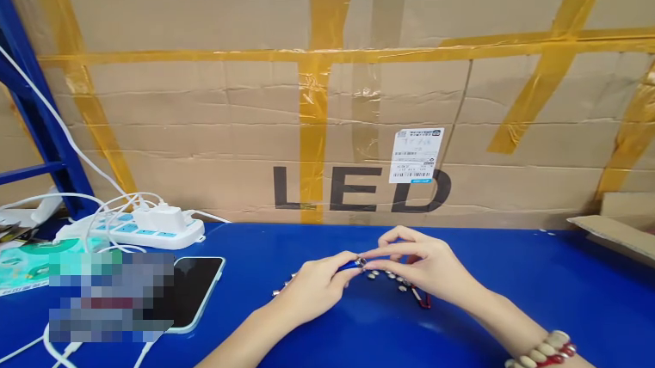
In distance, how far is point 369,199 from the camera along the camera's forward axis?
547 mm

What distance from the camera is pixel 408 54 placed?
431 millimetres

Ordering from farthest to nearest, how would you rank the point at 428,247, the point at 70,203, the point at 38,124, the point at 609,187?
the point at 609,187 > the point at 70,203 > the point at 38,124 > the point at 428,247

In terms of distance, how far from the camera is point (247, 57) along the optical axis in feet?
1.364

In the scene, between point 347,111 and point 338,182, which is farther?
point 338,182

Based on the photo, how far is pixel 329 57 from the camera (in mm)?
427

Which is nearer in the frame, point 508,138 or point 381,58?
point 381,58

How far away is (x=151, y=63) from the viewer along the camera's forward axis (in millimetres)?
406

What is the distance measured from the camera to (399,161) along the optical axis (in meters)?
0.510

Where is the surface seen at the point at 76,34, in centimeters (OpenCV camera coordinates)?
(-37.9, -30.0, 38.1)

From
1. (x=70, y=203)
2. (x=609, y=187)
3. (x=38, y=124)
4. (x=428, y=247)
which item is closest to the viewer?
(x=428, y=247)

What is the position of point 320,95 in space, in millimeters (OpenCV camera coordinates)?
(-14, -186, 443)

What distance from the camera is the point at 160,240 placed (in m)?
0.414

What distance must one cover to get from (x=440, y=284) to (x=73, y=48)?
65.3cm

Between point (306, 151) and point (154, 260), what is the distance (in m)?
0.338

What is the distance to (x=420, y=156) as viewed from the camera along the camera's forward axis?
504 millimetres

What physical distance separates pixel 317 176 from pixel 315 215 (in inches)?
4.33

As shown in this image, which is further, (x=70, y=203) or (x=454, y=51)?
(x=70, y=203)

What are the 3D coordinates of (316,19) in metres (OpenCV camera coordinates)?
(-0.018, -0.316, 0.414)

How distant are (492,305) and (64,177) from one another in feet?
2.301

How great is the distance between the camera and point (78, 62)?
393mm

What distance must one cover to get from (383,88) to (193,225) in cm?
44.6

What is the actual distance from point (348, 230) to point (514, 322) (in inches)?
14.03
